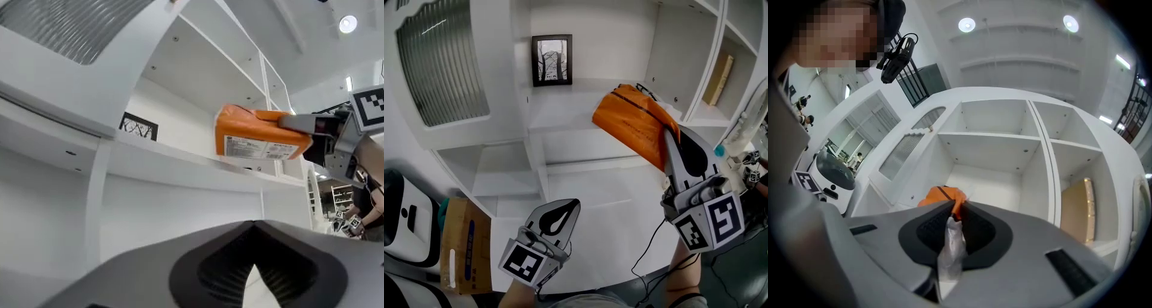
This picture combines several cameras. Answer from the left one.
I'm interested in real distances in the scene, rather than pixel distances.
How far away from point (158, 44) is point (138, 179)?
0.359 metres

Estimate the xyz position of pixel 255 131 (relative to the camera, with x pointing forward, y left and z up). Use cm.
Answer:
(21.0, -9.5, 3.6)

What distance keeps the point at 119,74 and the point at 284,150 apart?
0.891 feet

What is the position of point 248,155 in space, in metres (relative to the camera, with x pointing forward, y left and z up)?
(0.258, -0.102, -0.003)

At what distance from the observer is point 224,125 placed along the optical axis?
0.711 feet

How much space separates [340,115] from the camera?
0.448ft

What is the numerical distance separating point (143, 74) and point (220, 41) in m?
0.398

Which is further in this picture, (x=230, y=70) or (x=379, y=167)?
(x=230, y=70)

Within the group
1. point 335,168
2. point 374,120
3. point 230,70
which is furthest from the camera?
point 230,70

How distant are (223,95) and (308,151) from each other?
1.323 feet

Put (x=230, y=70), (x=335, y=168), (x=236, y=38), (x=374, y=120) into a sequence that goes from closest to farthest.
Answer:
(x=374, y=120)
(x=335, y=168)
(x=230, y=70)
(x=236, y=38)

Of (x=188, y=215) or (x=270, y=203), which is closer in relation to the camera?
(x=188, y=215)

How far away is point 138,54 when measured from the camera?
198mm

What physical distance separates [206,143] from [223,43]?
48.7 cm

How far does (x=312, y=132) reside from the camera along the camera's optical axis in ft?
0.562

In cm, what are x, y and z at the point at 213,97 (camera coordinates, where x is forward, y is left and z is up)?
(55.2, -7.4, 21.9)

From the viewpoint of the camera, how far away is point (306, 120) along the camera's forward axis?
0.176m

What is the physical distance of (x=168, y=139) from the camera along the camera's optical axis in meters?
0.485

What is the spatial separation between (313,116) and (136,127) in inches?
16.57

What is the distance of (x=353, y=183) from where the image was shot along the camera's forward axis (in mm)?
129

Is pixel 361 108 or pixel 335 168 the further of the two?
pixel 335 168

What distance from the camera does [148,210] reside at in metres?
0.400

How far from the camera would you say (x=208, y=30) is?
1.801ft
